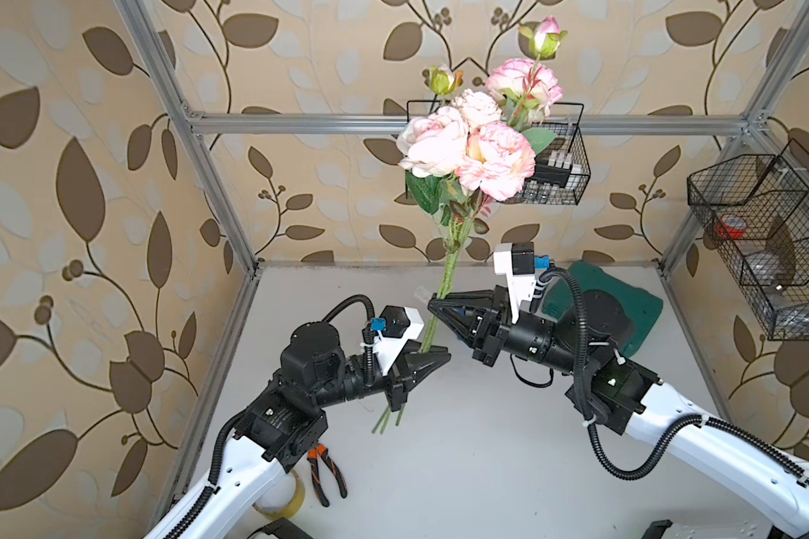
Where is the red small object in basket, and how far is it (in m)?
(721, 229), 0.835 m
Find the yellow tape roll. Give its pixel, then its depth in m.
(292, 507), 0.805 m
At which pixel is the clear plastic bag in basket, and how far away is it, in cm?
(764, 268), 81.1 cm
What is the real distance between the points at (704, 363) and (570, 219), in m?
0.485
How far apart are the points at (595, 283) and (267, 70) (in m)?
0.896
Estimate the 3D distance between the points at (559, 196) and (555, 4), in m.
0.336
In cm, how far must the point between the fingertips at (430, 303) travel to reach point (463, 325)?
5.4
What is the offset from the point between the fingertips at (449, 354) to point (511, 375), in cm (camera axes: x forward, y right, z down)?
-3.4, 8.3, 2.5
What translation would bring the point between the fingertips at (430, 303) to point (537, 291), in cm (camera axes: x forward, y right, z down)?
-3.8, 13.0, -1.4
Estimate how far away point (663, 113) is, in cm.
92.4
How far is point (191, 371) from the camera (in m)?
0.985
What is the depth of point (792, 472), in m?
0.425
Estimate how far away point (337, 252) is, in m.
1.233
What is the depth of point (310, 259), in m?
1.240
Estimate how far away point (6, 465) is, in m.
0.564
